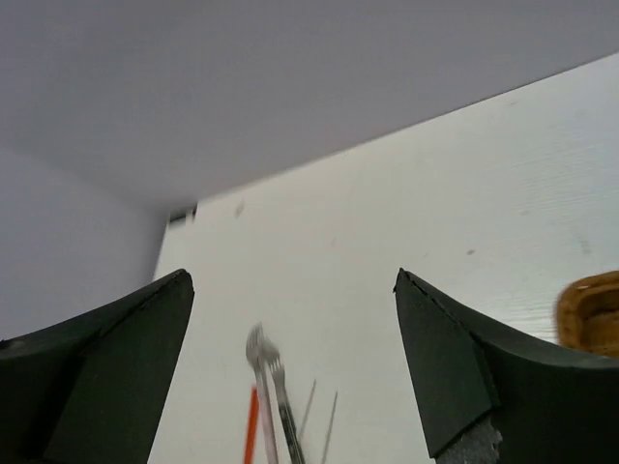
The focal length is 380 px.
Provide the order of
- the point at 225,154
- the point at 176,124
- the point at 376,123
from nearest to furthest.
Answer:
the point at 376,123, the point at 176,124, the point at 225,154

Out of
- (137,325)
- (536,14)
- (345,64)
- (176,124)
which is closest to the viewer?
(137,325)

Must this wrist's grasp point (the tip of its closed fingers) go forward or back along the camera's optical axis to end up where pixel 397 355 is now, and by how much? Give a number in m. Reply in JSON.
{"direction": "forward", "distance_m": 0.307}

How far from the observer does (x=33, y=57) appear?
510mm

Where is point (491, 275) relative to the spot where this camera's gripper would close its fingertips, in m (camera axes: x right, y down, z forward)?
(0.211, 0.025, 0.275)

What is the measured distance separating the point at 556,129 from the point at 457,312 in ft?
1.460

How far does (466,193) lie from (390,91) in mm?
173

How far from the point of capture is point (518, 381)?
0.211ft

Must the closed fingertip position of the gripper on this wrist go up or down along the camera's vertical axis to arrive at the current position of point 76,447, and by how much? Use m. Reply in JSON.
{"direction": "down", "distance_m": 0.027}

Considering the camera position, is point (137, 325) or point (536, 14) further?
point (536, 14)

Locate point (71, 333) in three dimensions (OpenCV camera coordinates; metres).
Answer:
(-0.054, 0.021, 0.084)

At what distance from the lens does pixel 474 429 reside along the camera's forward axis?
0.081m

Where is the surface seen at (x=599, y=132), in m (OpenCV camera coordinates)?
(0.317, -0.115, 0.410)

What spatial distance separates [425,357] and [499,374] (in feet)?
0.148

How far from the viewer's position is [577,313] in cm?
32.5

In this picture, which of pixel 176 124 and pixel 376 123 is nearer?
pixel 376 123

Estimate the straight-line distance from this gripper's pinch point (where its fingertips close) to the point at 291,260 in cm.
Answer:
47.7

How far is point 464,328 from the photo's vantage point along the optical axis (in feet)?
0.296

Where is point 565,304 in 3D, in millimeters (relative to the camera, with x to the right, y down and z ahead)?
(219, 58, 320)

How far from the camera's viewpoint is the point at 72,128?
2.119 feet

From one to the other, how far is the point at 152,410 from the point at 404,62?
0.478m

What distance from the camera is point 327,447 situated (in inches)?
18.50

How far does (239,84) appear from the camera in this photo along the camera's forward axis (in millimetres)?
527

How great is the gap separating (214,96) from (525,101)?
0.421 m

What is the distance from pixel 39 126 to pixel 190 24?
38.8 centimetres

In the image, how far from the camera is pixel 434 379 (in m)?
0.106

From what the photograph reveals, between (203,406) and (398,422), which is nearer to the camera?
(398,422)
